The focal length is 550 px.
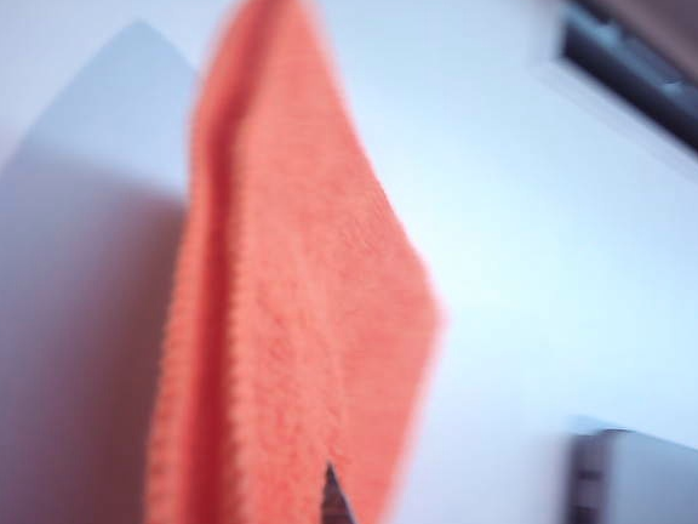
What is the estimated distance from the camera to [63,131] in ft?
0.591

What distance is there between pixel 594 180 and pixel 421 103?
126 millimetres

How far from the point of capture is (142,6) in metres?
0.199

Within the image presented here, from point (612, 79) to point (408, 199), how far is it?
190 millimetres

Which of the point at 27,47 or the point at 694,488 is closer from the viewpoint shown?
the point at 27,47

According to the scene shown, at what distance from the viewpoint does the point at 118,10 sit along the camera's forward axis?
0.639ft

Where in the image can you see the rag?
(297, 309)

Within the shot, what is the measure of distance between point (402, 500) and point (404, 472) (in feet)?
0.034

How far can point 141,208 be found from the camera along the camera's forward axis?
18.8 centimetres

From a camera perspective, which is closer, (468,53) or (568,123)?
(468,53)

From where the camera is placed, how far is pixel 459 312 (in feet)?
0.828

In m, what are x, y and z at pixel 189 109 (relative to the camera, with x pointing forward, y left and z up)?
(0.198, 0.057, 0.054)

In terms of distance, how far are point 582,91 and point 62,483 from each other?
32.2 cm

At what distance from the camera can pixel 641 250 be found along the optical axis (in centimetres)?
33.1

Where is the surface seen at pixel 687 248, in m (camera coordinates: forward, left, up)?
(0.357, -0.220, 0.009)

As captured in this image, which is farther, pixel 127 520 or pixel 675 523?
pixel 675 523

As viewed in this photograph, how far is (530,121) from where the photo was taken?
298 millimetres

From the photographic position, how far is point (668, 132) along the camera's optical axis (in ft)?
1.212
